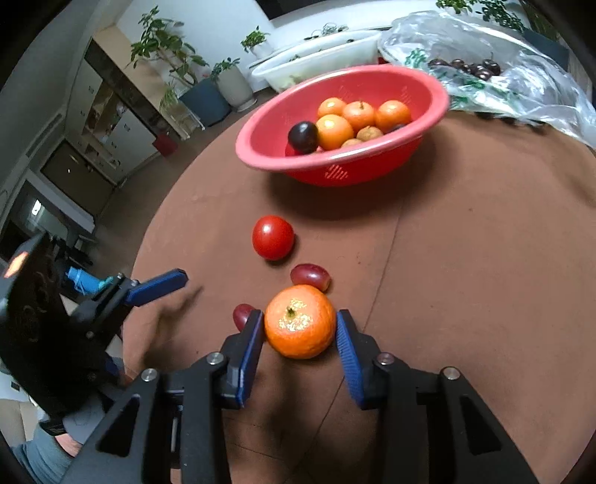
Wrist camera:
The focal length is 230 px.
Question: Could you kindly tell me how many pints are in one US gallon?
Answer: Eight pints

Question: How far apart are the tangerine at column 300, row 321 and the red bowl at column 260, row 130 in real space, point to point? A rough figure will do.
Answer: 19 centimetres

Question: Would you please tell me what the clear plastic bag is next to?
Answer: The clear plastic bag is next to the red basket of fruit.

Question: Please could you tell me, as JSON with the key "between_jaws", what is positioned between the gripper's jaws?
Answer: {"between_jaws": "an orange citrus fruit"}

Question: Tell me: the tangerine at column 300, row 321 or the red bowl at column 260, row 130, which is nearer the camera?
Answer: The tangerine

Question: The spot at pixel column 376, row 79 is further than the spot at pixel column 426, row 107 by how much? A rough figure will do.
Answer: 4 centimetres

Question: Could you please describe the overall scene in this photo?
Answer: A robot gripper with blue-lined jaws reaches over a round brown table with fruit on it. Beyond the fruit there is a red plastic basket, a clear plastic bag and a pale container. Potted plants and shelving can be seen in the room behind.

